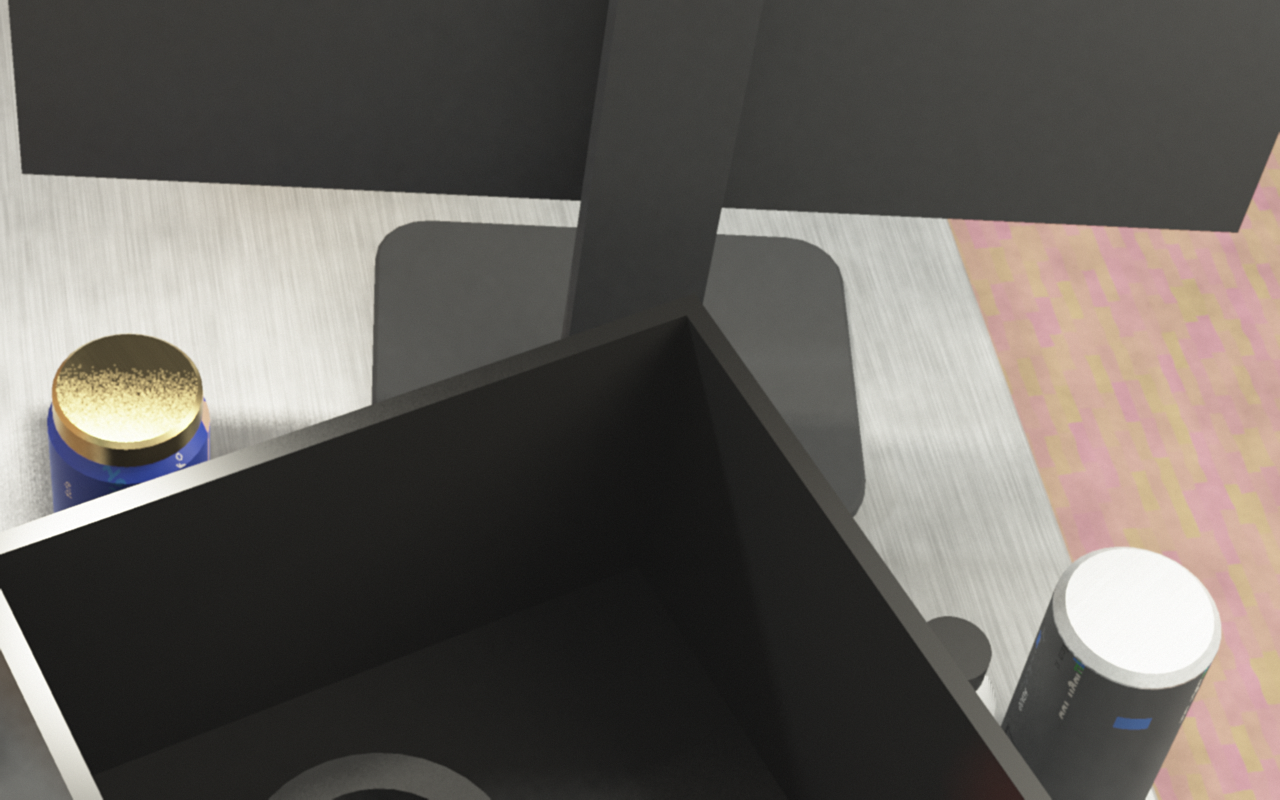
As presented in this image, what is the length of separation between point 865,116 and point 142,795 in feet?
1.313

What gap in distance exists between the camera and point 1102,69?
1.145 metres

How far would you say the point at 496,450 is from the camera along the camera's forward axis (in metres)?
1.098

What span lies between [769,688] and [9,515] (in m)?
0.334

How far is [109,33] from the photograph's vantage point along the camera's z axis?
1107 millimetres

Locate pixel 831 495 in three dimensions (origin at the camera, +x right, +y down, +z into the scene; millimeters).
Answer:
(71, 35, 1047)

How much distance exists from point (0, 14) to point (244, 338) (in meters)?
0.239

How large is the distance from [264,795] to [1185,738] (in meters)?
1.266

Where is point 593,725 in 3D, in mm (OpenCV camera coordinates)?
(-19, 134, 1169)

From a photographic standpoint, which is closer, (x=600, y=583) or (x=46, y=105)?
(x=46, y=105)

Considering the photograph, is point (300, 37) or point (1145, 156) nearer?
point (300, 37)

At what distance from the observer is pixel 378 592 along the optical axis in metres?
1.133

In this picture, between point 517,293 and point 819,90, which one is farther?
point 517,293

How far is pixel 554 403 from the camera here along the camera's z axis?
109.4cm

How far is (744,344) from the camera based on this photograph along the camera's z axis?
1.300m

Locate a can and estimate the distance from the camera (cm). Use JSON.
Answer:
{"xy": [1112, 674], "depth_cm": 107.3}

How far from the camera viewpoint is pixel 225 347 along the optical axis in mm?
1277

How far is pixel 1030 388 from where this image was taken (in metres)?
2.462
